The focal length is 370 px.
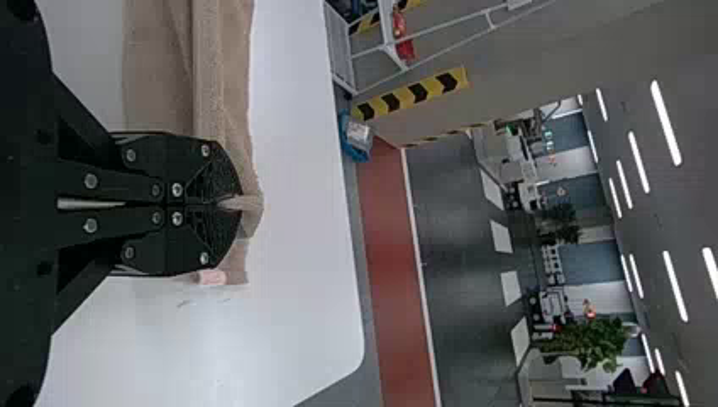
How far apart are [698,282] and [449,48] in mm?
5868

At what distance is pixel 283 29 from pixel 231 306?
432 mm

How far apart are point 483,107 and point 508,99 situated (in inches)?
6.68

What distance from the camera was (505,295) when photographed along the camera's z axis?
6.129m

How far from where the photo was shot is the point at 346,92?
2521 millimetres

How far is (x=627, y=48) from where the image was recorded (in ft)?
6.677

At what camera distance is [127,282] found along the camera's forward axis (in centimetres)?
31.0

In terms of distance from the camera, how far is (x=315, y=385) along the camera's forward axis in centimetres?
48.3

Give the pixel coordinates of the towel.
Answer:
(224, 102)

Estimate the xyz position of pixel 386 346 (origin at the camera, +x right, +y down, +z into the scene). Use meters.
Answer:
(0.141, 0.913, 2.314)

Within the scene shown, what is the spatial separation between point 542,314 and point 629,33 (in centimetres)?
770.1

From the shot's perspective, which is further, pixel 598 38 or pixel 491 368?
pixel 491 368

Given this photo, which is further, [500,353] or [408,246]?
[500,353]

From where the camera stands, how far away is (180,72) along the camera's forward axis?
358 mm

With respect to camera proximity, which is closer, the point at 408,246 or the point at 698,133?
the point at 408,246

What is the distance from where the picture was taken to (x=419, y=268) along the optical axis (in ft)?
10.027

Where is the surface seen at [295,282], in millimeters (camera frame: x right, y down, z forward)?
(-93, 108, 495)

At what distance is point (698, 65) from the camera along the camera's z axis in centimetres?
396.7
